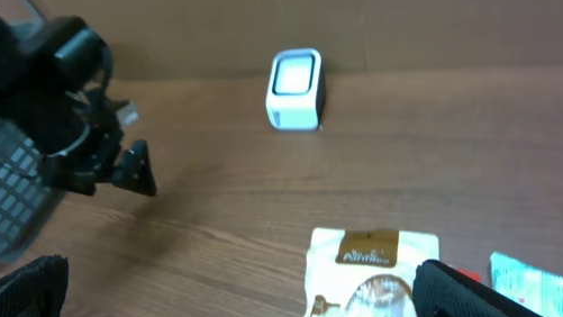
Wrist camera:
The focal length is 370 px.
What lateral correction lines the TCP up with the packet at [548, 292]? 29.3 cm to the right.
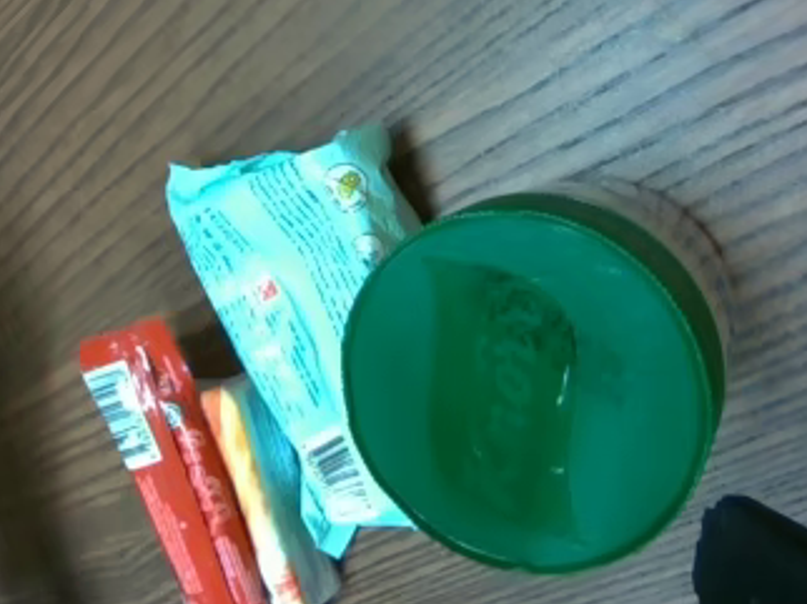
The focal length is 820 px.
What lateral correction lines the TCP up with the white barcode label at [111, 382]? 6.2 cm to the left.
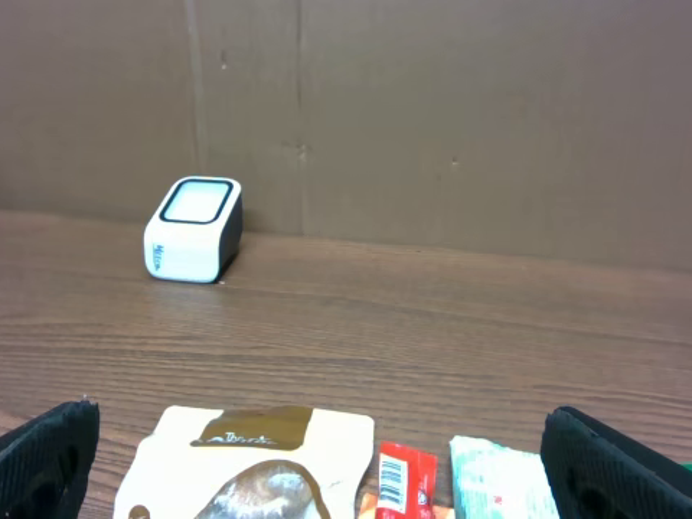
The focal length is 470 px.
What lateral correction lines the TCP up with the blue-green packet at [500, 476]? 10.4 cm to the right.
